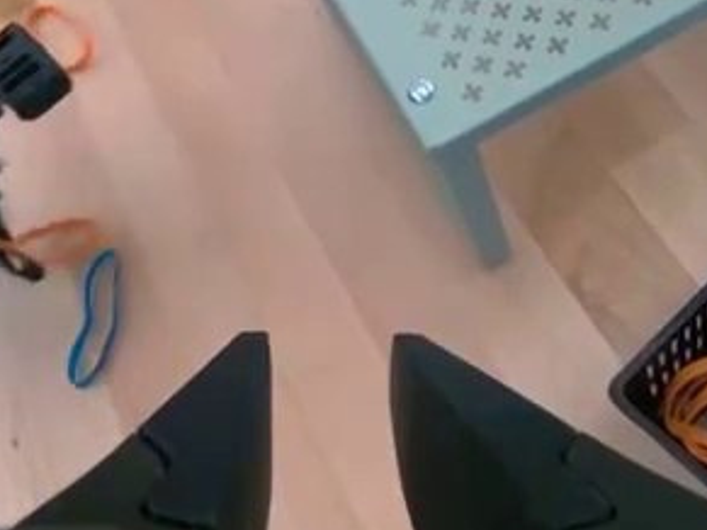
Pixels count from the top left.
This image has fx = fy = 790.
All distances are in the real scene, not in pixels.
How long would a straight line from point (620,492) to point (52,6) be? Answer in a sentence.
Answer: The segment joining point (620,492) and point (52,6) has a length of 0.56 m.
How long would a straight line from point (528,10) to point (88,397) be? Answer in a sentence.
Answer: The segment joining point (528,10) and point (88,397) has a length of 0.30 m.
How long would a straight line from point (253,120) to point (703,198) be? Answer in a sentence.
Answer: The segment joining point (253,120) and point (703,198) has a length of 0.24 m.
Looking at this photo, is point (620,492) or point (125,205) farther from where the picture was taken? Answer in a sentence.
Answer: Between point (620,492) and point (125,205), the greater distance from the camera belongs to point (125,205).
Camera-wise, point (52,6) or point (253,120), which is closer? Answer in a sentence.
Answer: Depth-wise, of point (52,6) and point (253,120), the nearer is point (253,120).
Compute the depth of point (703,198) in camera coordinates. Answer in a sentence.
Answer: The distance between the lens and point (703,198) is 0.39 m.
